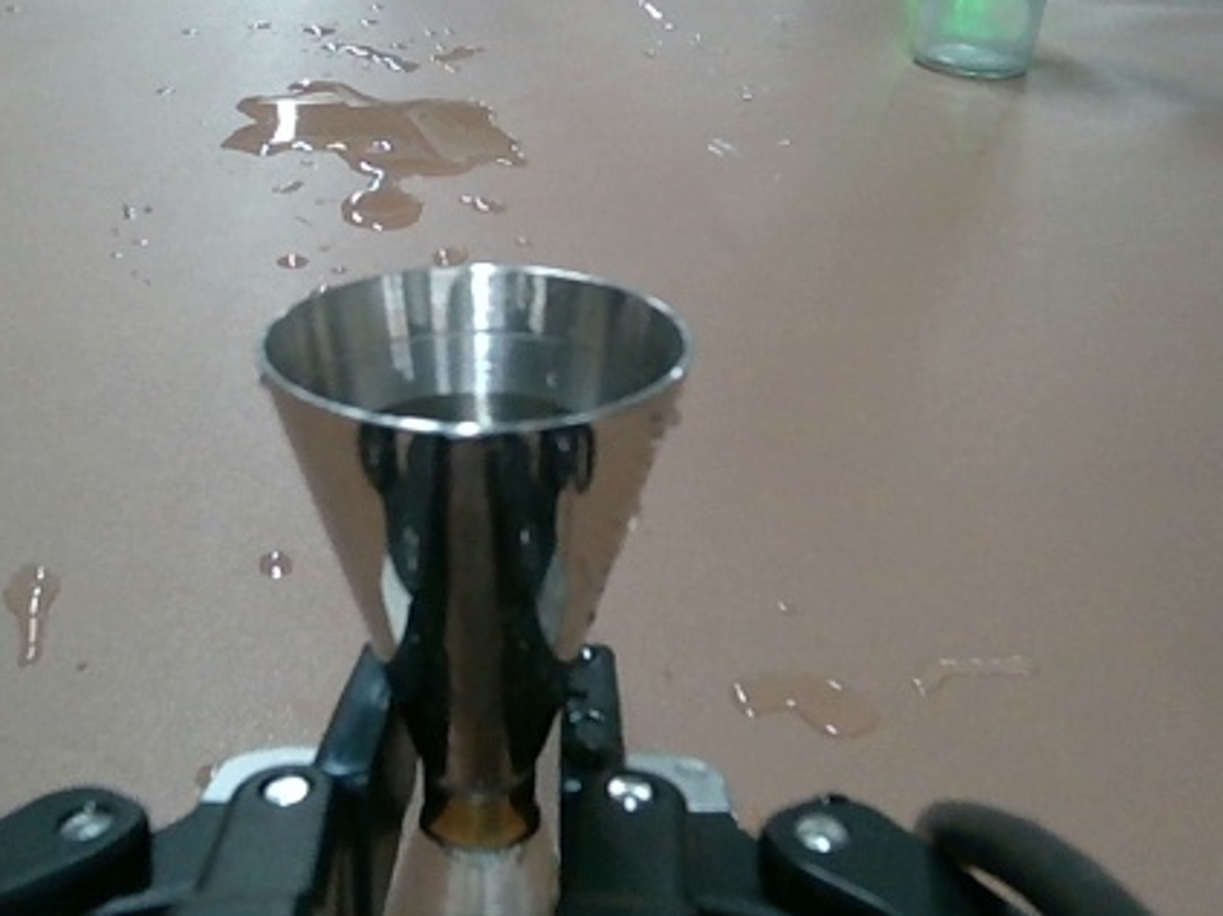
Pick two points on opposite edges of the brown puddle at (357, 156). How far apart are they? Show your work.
Actual size ≈ 11.8 cm
Endpoints: (227, 139), (471, 172)
Apparent size = sqrt((471 - 227)^2 + (172 - 139)^2) = 246 px
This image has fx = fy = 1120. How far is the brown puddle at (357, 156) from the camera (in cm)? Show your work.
Depth = focal length * actual size / apparent size = 1120 * 11.8 / 246 = 53.7 cm
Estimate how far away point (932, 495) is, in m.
0.30
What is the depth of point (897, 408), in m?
0.34
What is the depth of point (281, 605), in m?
0.26
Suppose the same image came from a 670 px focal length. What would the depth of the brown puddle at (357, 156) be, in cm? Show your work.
Depth = focal length * actual size / apparent size = 670 * 11.8 / 246 = 32.1 cm
